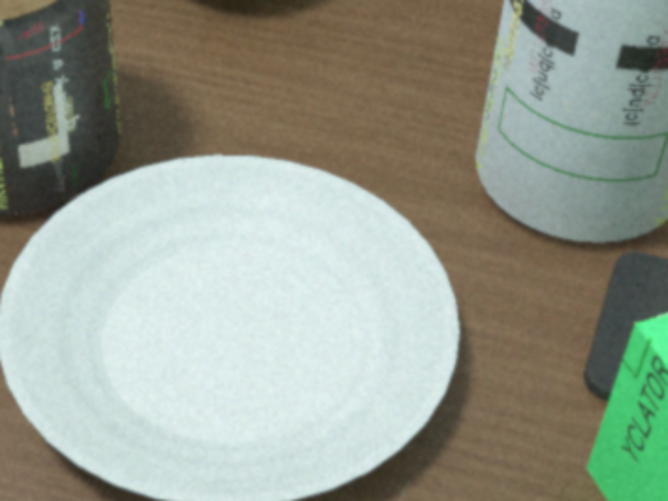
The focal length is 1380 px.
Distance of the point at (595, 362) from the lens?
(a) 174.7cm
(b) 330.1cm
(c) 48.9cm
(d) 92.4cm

c

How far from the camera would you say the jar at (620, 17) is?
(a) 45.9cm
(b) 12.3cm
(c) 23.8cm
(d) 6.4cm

a

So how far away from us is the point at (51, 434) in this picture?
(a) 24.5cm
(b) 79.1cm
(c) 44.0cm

c

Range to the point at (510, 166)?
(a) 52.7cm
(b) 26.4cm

a

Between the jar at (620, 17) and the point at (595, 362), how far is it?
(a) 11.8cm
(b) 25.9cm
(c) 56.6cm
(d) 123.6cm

a

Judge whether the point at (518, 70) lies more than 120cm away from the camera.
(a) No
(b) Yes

a

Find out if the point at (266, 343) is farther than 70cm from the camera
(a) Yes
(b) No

b

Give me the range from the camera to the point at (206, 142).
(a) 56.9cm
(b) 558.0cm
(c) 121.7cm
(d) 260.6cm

a

